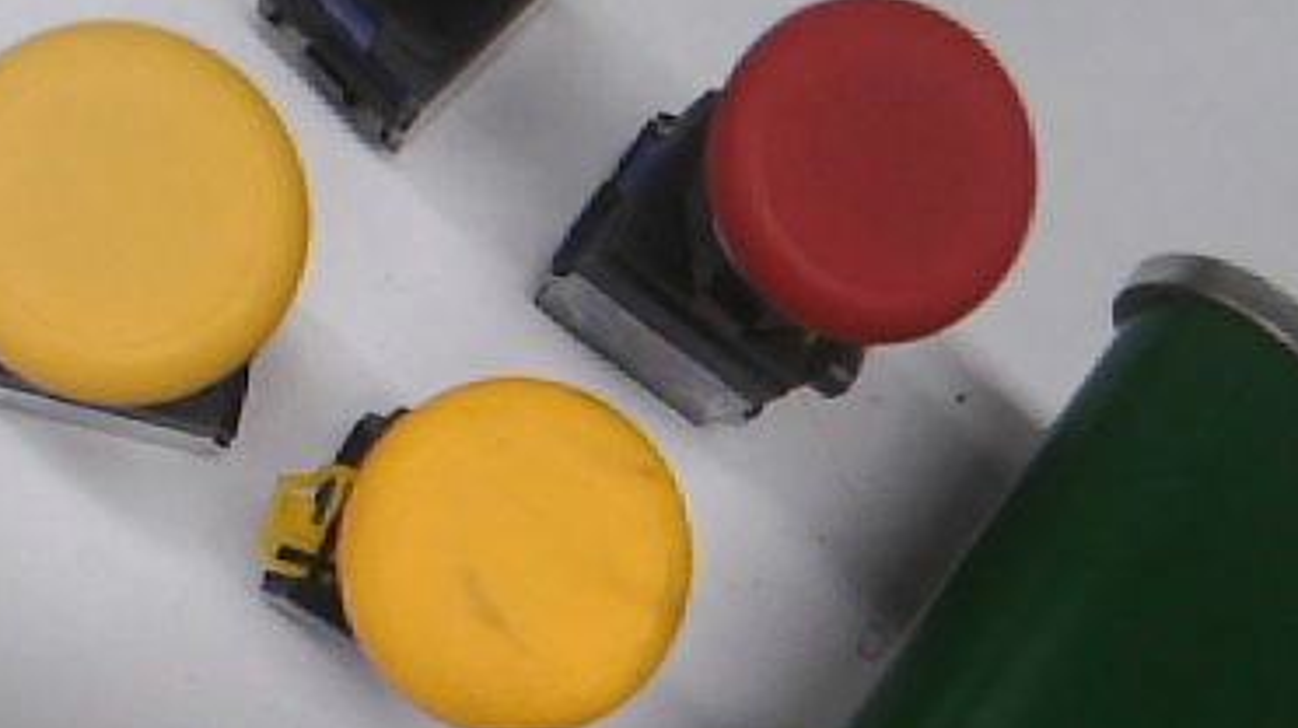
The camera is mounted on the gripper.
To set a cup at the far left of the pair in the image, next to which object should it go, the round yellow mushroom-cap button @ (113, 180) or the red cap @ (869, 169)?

the round yellow mushroom-cap button

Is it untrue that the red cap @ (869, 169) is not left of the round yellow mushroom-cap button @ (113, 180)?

no

